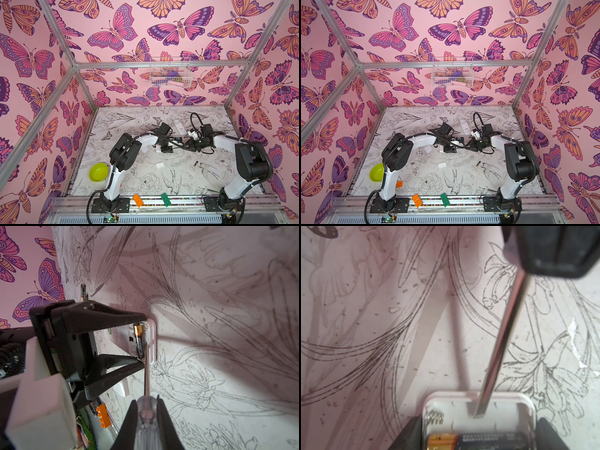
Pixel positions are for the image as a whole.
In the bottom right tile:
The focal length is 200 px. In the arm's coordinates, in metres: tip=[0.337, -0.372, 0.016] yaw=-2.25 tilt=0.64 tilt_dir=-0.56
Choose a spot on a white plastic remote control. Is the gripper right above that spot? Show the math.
White plastic remote control: at (511, 407)
Where the gripper would land: (475, 431)
Error right in the image ≈ 0.018 m
Error up in the image ≈ 0.009 m
Image right, in the arm's axes = (cos(yaw), sin(yaw)) = (cos(-2.25), sin(-2.25)) = (-0.628, -0.778)
Image up, in the arm's axes = (-sin(yaw), cos(yaw)) = (0.778, -0.628)
Move = error right × image right + error up × image up = 0.018 × (-0.628, -0.778) + 0.009 × (0.778, -0.628) = (-0.004, -0.020) m
Goal = tip + move = (0.337, -0.372) + (-0.004, -0.020) = (0.333, -0.392) m
Length of the move = √((-0.004)² + (-0.020)²) = 0.02040 m
Lined up (within 0.02 m)? 0.02040 ≥ 0.02, so no
